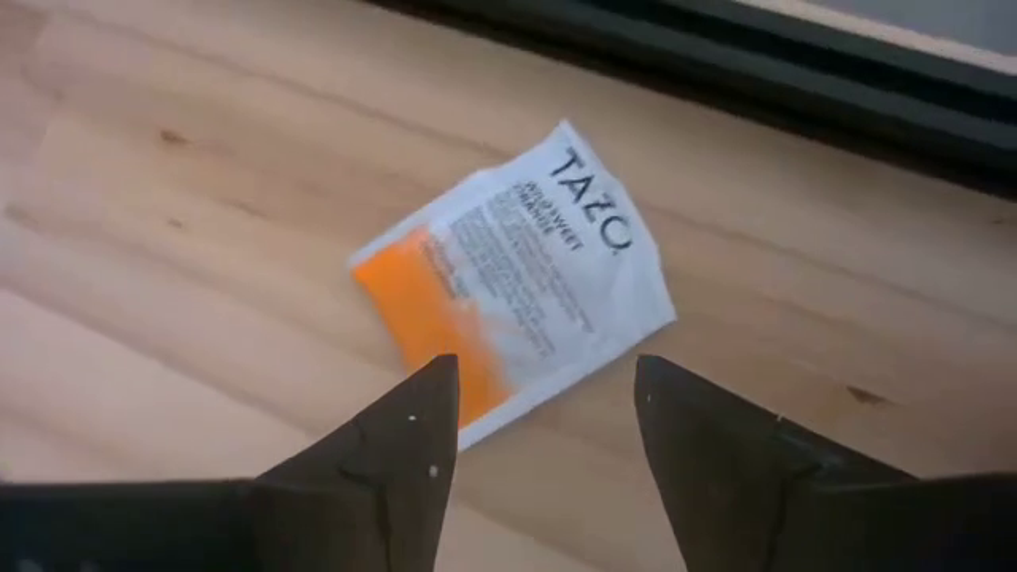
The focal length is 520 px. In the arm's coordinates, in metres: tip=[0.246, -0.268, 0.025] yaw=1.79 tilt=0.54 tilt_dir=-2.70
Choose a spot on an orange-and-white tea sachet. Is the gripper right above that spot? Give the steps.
Orange-and-white tea sachet: at (509, 302)
Where the gripper would land: (559, 376)
Error right in the picture ≈ -0.015 m
Error up in the picture ≈ 0.021 m
Picture right, in the arm's axes = (cos(yaw), sin(yaw)) = (cos(1.79), sin(1.79)) = (-0.217, 0.976)
Picture up, in the arm's axes = (-sin(yaw), cos(yaw)) = (-0.976, -0.217)
Move = error right * picture right + error up * picture up = -0.015 * (-0.217, 0.976) + 0.021 * (-0.976, -0.217) = (-0.017, -0.019) m
Target = tip + move = (0.246, -0.268) + (-0.017, -0.019) = (0.229, -0.287) m
Distance to move = sqrt((-0.017)^2 + (-0.019)^2) = 0.025 m
Lined up (within 0.02 m)? 0.025 >= 0.02, so no
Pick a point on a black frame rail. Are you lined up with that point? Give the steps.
Black frame rail: at (763, 64)
Where the gripper would land: (559, 376)
Error right in the picture ≈ 0.055 m
Error up in the picture ≈ 0.081 m
Picture right, in the arm's axes = (cos(yaw), sin(yaw)) = (cos(1.79), sin(1.79)) = (-0.217, 0.976)
Picture up, in the arm's axes = (-sin(yaw), cos(yaw)) = (-0.976, -0.217)
Move = error right * picture right + error up * picture up = 0.055 * (-0.217, 0.976) + 0.081 * (-0.976, -0.217) = (-0.091, 0.036) m
Target = tip + move = (0.246, -0.268) + (-0.091, 0.036) = (0.155, -0.232) m
Distance to move = sqrt((-0.091)^2 + 0.036^2) = 0.098 m
Lined up (within 0.02 m)? 0.098 >= 0.02, so no
